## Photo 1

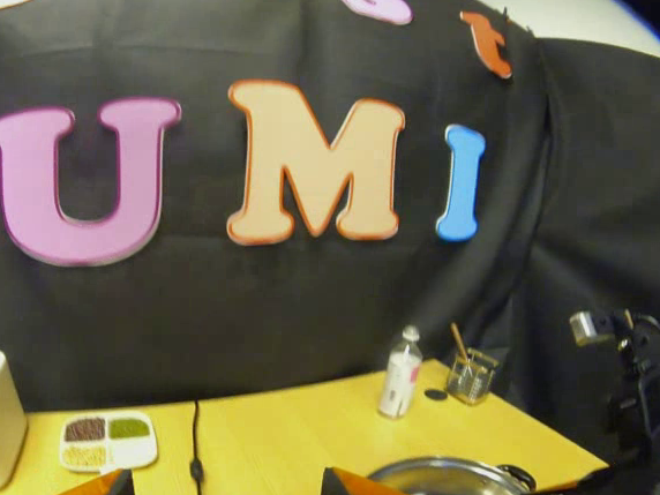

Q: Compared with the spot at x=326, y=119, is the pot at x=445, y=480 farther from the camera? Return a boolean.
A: False
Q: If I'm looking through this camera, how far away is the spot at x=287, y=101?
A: Roughly 22.0 inches
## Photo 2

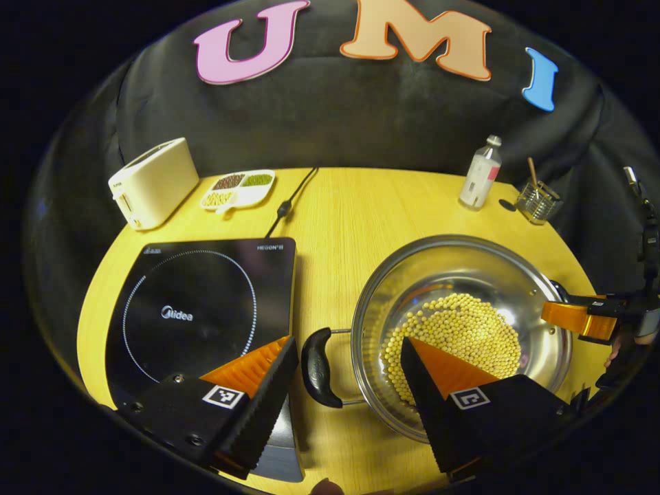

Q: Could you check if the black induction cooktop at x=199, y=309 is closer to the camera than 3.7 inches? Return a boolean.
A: False
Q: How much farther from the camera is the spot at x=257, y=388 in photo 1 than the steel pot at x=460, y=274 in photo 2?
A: 16.7 inches
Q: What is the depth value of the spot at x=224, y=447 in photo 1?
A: Roughly 18.0 inches
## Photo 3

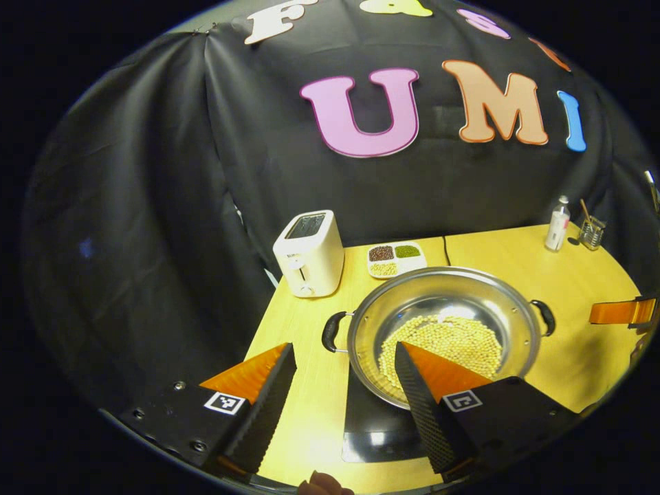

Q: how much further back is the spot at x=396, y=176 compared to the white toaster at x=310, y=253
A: Roughly 4.3 inches
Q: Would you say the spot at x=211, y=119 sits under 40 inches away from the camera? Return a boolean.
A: True
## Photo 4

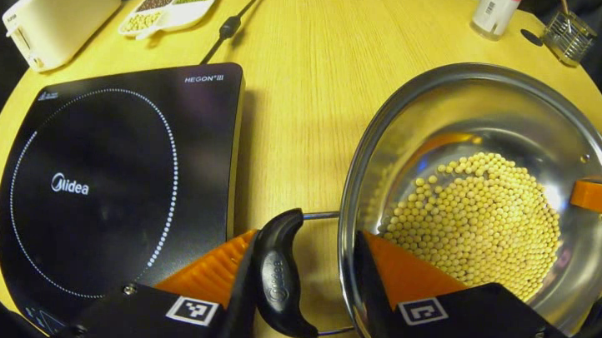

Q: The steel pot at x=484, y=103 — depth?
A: Roughly 6.6 inches
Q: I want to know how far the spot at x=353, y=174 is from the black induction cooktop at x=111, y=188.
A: Roughly 6.4 inches
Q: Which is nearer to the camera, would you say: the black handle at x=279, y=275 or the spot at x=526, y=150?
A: The black handle at x=279, y=275
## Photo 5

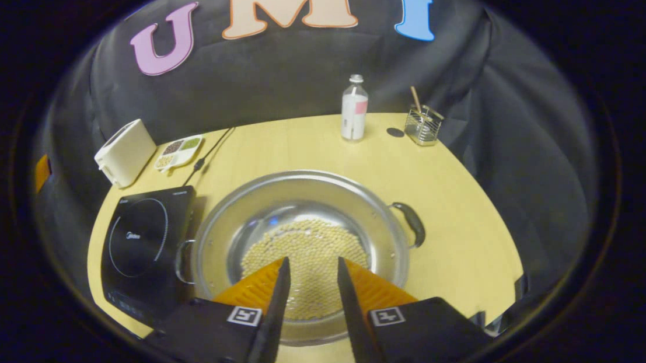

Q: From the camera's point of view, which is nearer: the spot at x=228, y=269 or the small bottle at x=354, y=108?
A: The spot at x=228, y=269
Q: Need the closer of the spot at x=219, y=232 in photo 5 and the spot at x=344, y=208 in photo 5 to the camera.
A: The spot at x=219, y=232 in photo 5
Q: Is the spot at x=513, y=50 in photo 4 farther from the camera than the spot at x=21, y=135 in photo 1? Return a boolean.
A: False
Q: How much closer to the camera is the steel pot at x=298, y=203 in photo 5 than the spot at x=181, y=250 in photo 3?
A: 6.5 inches
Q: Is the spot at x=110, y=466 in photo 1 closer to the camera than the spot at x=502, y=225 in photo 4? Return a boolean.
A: False
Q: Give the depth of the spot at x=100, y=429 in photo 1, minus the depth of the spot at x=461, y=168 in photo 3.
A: -2.9 inches
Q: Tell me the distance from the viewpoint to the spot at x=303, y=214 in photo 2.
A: Roughly 14.8 inches
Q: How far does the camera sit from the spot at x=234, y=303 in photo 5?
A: Roughly 2.8 inches
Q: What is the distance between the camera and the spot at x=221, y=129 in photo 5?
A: Roughly 21.7 inches
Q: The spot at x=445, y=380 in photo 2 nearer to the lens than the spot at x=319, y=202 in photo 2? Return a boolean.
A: True
